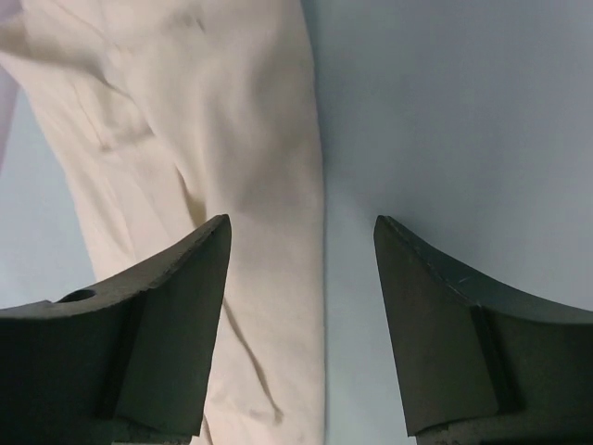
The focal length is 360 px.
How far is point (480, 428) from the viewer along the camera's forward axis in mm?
70

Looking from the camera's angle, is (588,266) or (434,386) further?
(588,266)

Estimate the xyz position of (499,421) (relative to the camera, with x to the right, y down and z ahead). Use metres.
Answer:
(0.037, 0.036, 0.064)

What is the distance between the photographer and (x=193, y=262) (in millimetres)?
102

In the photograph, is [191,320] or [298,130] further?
[298,130]

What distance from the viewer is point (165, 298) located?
8.4 cm

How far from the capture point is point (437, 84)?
14.0cm

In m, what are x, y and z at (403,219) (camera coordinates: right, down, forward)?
(0.047, -0.002, 0.160)

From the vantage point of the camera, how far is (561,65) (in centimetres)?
12.3

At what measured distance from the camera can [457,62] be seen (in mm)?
135

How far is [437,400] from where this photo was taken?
9.0 cm

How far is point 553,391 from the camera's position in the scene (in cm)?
5.0

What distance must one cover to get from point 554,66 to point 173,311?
0.147m

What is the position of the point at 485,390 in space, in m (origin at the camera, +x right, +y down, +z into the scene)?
(0.037, 0.032, 0.069)

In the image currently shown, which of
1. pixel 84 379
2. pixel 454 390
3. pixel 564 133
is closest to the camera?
pixel 84 379

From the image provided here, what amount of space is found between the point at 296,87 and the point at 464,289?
11.2 centimetres

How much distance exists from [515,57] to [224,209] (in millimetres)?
136

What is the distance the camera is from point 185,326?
98 millimetres

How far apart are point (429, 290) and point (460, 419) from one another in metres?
0.031

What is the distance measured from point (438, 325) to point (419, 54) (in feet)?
0.347

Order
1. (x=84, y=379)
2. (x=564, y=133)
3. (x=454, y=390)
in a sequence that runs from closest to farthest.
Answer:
(x=84, y=379), (x=454, y=390), (x=564, y=133)

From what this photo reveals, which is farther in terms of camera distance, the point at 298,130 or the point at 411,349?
the point at 298,130
